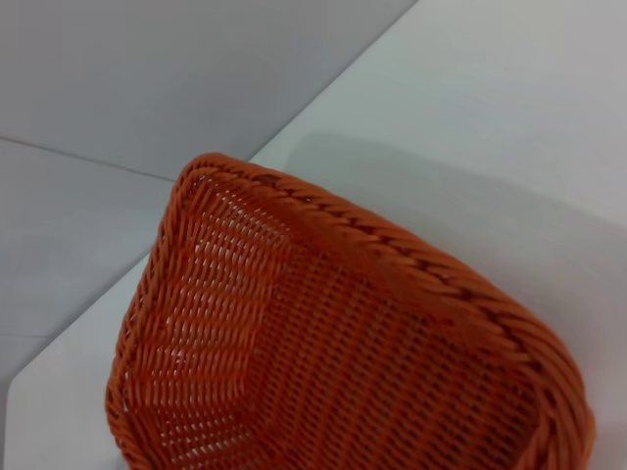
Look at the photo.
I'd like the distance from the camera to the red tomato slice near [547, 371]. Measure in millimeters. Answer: I can't tell, because I don't see any red tomato slice.
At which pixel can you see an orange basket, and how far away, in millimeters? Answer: [333, 363], 397 millimeters
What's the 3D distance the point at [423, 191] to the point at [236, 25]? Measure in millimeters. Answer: Somewhere around 159 millimeters.
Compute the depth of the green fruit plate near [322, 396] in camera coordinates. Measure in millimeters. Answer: I can't see the green fruit plate here.
